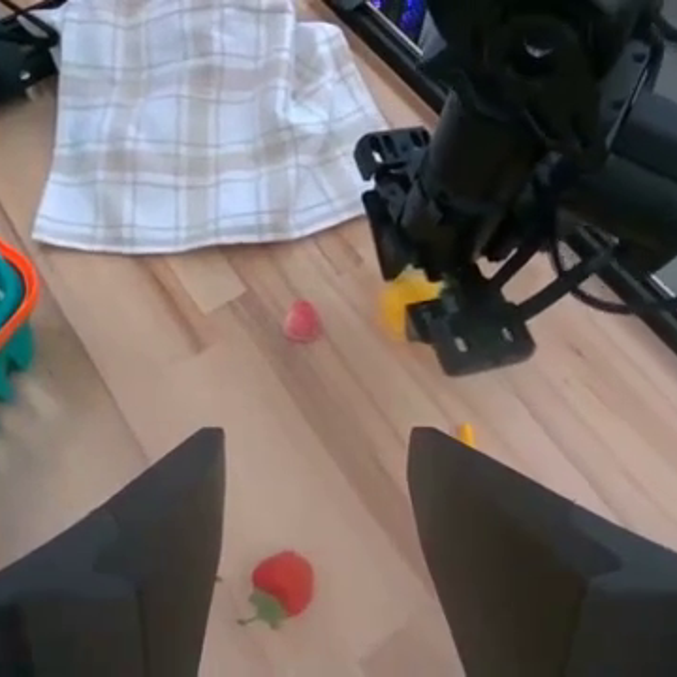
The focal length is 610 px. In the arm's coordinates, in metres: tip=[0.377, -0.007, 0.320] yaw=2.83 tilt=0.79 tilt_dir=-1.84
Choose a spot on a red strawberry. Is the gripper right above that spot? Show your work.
Red strawberry: at (283, 574)
Going straight down, the gripper lands at: (303, 570)
Offset right in the image ≈ -0.014 m
Offset up in the image ≈ -0.003 m
Image right, in the arm's axes = (cos(yaw), sin(yaw)) = (cos(2.83), sin(2.83)) = (-0.952, 0.307)
Image up, in the arm's axes = (-sin(yaw), cos(yaw)) = (-0.307, -0.952)
Move = offset right × image right + offset up × image up = -0.014 × (-0.952, 0.307) + (-0.003) × (-0.307, -0.952) = (0.014, -0.001) m
Target = tip + move = (0.377, -0.007) + (0.014, -0.001) = (0.391, -0.008) m
Distance to move = √(0.014² + (-0.001)²) = 0.014 m
Lined up (within 0.02 m)? 0.014 < 0.02, so yes
